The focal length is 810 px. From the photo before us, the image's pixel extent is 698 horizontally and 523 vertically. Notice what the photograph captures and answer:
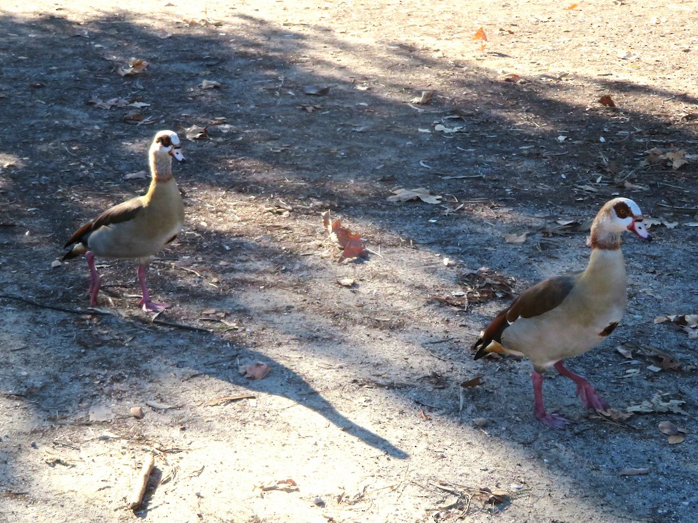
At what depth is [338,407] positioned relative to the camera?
4509 millimetres

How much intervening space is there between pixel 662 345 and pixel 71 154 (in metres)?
5.74

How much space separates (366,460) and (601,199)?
156 inches

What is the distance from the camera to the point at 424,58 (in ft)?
35.9

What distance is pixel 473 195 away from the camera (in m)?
7.21

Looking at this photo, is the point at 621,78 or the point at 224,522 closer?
the point at 224,522

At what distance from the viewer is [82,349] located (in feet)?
16.4

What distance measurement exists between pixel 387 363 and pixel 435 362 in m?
0.29

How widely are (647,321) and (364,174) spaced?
10.6ft

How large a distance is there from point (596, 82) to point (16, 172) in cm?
671

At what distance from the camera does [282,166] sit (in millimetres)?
7845

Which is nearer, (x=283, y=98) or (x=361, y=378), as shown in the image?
(x=361, y=378)

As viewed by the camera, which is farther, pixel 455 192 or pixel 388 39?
pixel 388 39

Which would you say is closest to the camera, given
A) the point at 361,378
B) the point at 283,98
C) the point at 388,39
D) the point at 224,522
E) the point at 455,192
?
the point at 224,522

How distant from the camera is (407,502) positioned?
12.5 feet

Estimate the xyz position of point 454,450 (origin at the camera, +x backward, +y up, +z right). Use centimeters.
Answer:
(-418, -98, 55)

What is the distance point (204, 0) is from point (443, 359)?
34.9ft

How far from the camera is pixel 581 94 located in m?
9.54

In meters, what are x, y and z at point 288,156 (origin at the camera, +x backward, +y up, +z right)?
(-8.08, 1.05, -0.61)

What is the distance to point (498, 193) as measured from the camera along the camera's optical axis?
7.27m

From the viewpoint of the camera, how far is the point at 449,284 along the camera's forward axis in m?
5.82

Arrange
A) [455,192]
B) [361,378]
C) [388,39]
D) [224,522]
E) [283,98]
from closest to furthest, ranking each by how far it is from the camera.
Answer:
[224,522]
[361,378]
[455,192]
[283,98]
[388,39]

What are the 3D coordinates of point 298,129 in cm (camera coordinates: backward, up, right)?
(-876, 143, -55)
